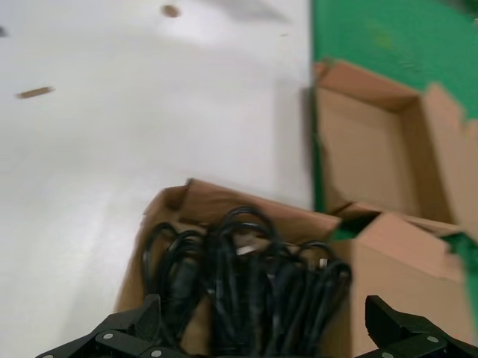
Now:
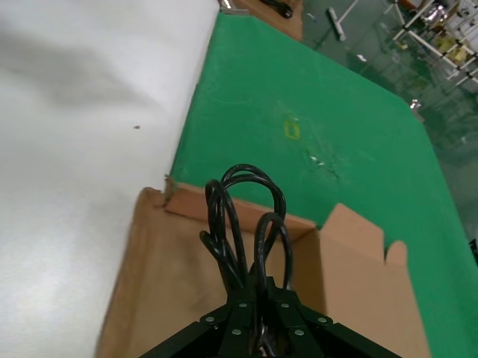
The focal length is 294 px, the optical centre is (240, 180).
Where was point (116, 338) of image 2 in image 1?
[319, 141]
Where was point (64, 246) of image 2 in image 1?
[268, 101]
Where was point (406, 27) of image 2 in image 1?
out of view
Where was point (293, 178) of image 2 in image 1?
[390, 74]
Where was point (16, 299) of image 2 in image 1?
[255, 125]
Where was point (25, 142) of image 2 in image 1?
[228, 42]
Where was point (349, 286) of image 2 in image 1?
[443, 138]
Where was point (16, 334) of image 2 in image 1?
[262, 141]
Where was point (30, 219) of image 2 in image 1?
[247, 85]
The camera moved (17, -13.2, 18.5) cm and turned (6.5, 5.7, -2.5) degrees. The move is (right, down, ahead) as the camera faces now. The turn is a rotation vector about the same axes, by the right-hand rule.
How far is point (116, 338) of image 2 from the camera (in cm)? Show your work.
Same point in image 1: (319, 141)
Lens distortion: small
With the camera's turn undone = (319, 141) rotated by (-6.5, -5.7, 2.5) degrees = (289, 178)
Shift in x = 289 − 116 = 173 px
Pixels from centre = 289 − 240 = 49 px
Depth = (focal length × move right − pixels from centre × move ahead) ÷ shift = (294 × 17 − 49 × 18.5) ÷ 173 = (4998 − 906.5) ÷ 173 = 4091.5 ÷ 173 = 23.7 cm
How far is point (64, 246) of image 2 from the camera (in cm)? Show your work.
Same point in image 1: (268, 101)
Lens distortion: small
With the camera's turn undone = (268, 101) rotated by (-6.5, -5.7, 2.5) degrees = (241, 137)
Shift in x = 241 − 64 = 177 px
Pixels from centre = 241 − 240 = 1 px
Depth = (focal length × move right − pixels from centre × move ahead) ÷ shift = (294 × 17 − 1 × 18.5) ÷ 177 = (4998 − 18.5) ÷ 177 = 4979.5 ÷ 177 = 28.1 cm
